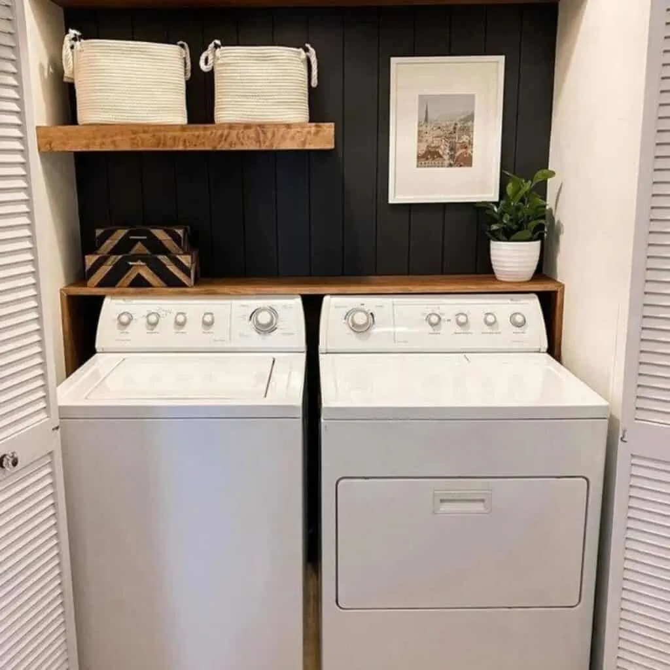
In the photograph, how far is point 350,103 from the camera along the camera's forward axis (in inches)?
93.0

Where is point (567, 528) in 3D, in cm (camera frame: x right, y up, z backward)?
(59, -49, -180)

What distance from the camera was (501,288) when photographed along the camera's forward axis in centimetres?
223

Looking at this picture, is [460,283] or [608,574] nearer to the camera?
[608,574]

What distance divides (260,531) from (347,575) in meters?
0.26

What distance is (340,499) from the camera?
179 cm

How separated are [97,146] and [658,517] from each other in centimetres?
179

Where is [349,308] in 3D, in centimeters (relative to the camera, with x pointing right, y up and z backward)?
(4, 8, -222)

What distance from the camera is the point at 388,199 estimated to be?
2.43 meters

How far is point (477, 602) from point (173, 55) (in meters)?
1.76

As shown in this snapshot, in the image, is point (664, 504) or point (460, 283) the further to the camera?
point (460, 283)

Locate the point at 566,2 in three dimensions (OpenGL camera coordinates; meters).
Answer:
(0.72, 1.04, -2.21)

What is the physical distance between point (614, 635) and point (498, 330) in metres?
0.91

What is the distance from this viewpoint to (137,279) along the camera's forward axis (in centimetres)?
224

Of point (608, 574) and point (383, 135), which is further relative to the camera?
point (383, 135)

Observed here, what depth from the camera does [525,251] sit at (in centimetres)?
225

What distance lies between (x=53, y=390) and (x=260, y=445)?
0.51 metres

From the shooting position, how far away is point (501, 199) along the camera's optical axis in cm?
242

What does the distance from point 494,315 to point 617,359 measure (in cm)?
50

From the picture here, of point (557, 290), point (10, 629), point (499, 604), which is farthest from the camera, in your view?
point (557, 290)

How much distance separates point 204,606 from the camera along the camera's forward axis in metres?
1.84

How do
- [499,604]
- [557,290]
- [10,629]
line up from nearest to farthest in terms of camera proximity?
[10,629] → [499,604] → [557,290]

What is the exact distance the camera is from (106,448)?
176cm
